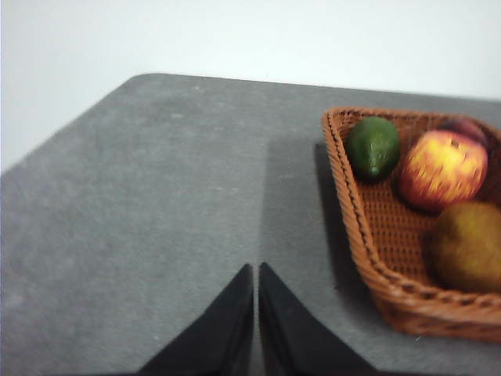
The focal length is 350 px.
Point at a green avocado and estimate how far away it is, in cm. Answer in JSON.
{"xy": [373, 146], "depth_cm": 35.7}
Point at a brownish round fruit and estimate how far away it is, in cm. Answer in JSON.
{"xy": [467, 247], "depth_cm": 24.3}
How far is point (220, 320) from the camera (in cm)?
8.5
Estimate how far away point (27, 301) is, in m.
0.240
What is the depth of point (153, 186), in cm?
36.8
